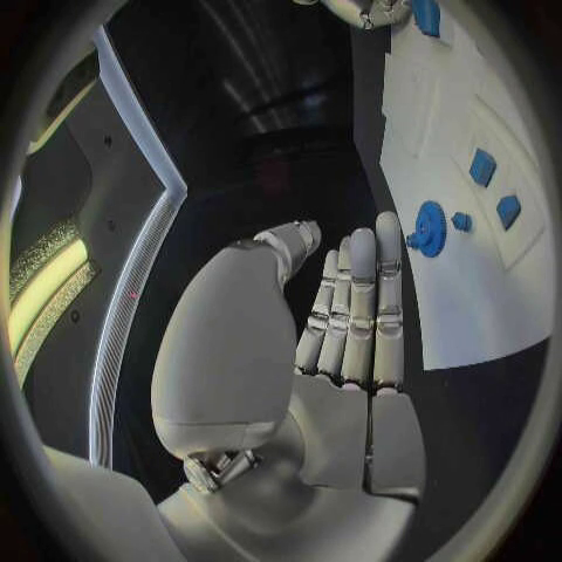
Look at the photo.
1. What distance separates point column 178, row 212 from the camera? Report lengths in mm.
1432 mm.
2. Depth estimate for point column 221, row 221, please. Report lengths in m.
I'd estimate 1.120 m.
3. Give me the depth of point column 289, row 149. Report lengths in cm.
Somewhere near 115.6 cm.
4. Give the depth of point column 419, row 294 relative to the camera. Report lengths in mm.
Somewhere near 190 mm.
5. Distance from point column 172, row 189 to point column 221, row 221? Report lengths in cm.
Close to 90.9 cm.
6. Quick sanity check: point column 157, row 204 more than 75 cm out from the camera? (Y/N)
Y
